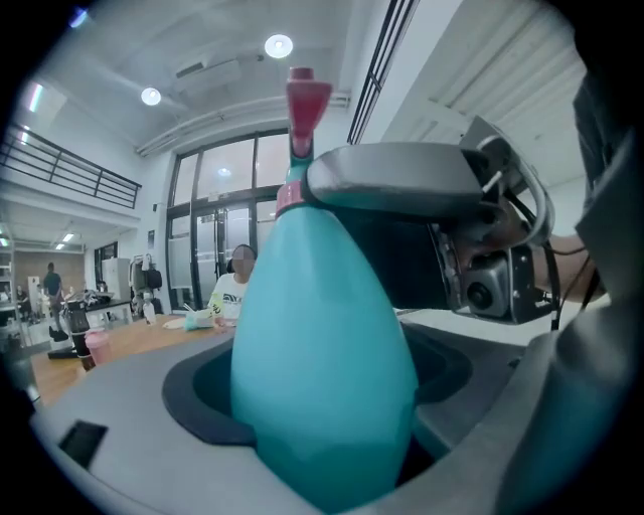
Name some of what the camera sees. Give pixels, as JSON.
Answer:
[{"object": "pink collar", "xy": [290, 198]}]

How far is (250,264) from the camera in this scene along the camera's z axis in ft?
3.907

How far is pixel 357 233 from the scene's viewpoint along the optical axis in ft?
0.332
